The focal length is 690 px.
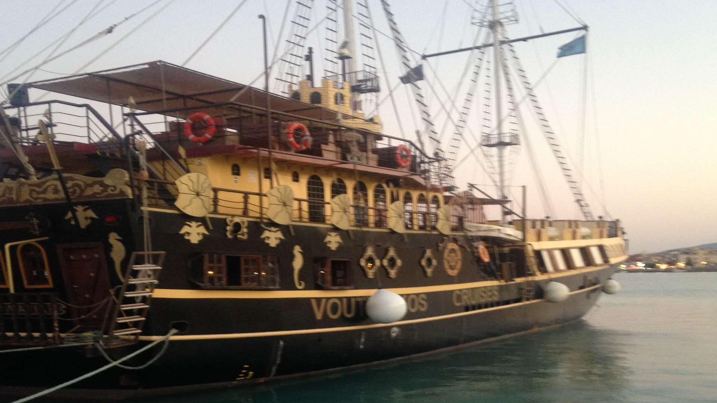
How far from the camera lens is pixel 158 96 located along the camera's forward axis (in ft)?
49.6

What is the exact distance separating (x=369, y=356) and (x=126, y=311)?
559cm

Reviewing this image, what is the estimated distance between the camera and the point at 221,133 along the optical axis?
13.9 metres

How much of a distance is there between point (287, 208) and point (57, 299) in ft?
13.6

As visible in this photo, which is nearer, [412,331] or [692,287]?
[412,331]

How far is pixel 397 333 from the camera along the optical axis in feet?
49.5

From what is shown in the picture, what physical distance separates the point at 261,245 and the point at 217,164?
7.14 ft

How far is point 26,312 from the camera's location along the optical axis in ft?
35.6

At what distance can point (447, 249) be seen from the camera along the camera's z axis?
16969 millimetres

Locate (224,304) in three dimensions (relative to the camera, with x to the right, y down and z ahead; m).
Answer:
(-2.26, 1.74, 11.60)

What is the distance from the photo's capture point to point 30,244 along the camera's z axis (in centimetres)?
1156

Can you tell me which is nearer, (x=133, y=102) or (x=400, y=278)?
(x=133, y=102)

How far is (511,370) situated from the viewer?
50.6 ft

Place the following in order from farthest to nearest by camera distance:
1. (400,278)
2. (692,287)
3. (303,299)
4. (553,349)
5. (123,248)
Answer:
(692,287) > (553,349) > (400,278) > (303,299) > (123,248)

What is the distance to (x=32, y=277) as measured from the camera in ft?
38.5

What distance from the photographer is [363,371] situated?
569 inches

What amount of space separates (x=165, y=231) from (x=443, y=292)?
7.78 m

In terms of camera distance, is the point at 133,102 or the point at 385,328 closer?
the point at 133,102

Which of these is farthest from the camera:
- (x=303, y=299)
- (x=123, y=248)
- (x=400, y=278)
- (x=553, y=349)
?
(x=553, y=349)

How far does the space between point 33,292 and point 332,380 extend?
570cm

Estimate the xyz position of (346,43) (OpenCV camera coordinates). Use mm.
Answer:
(-354, -4773, 20672)

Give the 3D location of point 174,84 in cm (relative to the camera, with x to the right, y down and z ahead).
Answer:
(-386, -245, 1439)

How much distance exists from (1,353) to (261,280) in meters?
4.49
